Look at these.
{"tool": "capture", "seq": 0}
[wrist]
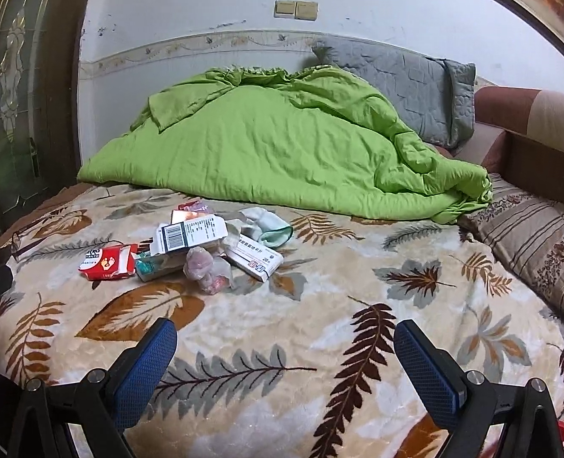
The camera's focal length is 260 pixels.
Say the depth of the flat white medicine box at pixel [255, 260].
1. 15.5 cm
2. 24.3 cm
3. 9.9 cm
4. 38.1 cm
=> 4. 38.1 cm
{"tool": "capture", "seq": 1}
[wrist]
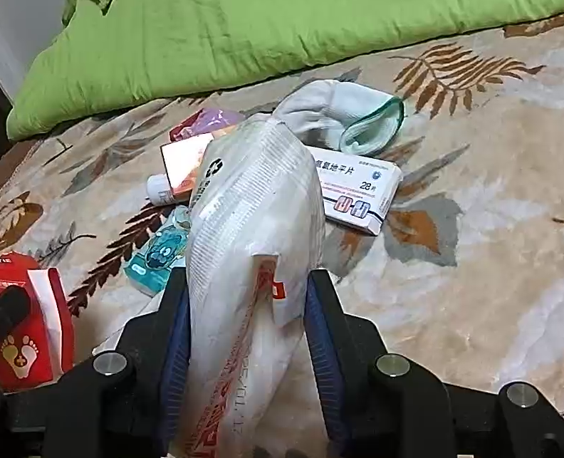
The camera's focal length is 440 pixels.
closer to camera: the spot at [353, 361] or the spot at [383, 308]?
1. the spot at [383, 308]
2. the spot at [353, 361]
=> 2. the spot at [353, 361]
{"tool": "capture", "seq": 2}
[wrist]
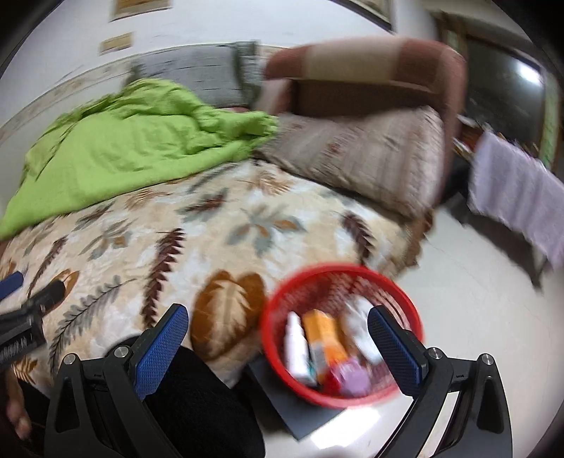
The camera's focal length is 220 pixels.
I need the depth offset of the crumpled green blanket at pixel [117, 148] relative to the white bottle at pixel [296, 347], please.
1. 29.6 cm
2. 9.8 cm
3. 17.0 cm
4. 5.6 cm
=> 1. 29.6 cm
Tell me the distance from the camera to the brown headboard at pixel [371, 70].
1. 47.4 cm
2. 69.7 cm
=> 1. 47.4 cm
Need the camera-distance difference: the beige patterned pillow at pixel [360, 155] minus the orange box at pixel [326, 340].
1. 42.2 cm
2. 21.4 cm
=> 2. 21.4 cm
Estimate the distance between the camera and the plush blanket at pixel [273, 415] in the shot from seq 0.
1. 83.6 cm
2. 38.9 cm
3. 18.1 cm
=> 3. 18.1 cm
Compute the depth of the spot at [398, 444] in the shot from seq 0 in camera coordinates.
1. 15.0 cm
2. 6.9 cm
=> 1. 15.0 cm
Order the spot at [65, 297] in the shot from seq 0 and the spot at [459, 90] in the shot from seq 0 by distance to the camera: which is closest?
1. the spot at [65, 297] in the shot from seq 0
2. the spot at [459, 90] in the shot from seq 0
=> 1. the spot at [65, 297] in the shot from seq 0
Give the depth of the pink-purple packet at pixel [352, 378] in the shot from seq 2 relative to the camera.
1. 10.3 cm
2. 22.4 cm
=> 2. 22.4 cm
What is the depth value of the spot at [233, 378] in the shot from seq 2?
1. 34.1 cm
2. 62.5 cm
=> 1. 34.1 cm
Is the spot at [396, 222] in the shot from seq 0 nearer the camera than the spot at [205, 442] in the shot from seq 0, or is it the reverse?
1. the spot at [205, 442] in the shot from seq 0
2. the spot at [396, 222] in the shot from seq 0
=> 1. the spot at [205, 442] in the shot from seq 0
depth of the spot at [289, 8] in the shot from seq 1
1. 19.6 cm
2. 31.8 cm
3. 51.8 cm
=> 3. 51.8 cm
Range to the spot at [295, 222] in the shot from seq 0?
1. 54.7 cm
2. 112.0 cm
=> 1. 54.7 cm
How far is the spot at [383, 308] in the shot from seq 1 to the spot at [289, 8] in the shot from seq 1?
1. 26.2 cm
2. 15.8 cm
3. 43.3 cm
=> 3. 43.3 cm
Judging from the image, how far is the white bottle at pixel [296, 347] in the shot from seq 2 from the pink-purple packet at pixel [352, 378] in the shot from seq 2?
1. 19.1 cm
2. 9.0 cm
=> 2. 9.0 cm
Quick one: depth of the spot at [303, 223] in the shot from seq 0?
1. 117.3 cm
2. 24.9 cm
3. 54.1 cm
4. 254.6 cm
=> 3. 54.1 cm
